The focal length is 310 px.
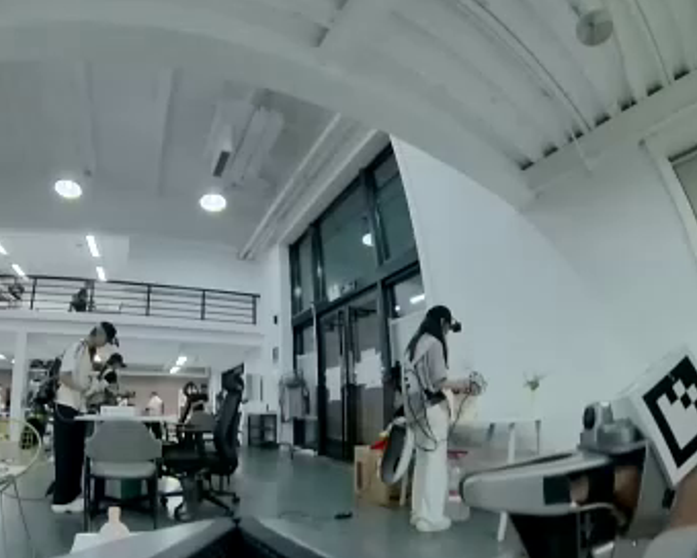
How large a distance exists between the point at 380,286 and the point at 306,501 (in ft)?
10.079

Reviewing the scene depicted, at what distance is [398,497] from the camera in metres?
2.388

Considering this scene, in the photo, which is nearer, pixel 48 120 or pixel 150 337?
pixel 48 120

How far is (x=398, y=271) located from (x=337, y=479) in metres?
2.801

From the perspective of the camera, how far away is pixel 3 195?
390.0 centimetres

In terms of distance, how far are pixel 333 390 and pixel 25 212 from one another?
740.6 cm

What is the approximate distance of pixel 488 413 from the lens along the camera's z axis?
8.241 feet

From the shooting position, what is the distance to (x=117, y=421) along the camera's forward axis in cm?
122.9

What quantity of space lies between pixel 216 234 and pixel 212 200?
136.1 centimetres

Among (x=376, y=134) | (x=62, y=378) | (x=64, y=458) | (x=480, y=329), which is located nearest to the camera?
(x=64, y=458)

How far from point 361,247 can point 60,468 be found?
4.958 meters

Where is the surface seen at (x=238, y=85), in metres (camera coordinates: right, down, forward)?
(-1.485, -3.165, 4.630)

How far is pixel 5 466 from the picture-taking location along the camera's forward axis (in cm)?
66.4

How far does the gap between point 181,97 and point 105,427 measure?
5.204 meters

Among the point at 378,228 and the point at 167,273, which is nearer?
the point at 378,228

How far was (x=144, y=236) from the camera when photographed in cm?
617.8

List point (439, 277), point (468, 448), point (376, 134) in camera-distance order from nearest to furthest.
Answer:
point (468, 448)
point (439, 277)
point (376, 134)

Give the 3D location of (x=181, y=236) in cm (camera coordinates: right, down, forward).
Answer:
(-362.7, -111.8, 643.1)

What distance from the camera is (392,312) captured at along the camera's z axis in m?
4.534

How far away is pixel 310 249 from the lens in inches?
253.37

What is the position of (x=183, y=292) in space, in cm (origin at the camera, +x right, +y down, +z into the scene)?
(-350.4, 15.1, 612.2)

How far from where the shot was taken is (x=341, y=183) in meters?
5.683

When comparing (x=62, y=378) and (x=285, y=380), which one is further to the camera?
(x=285, y=380)
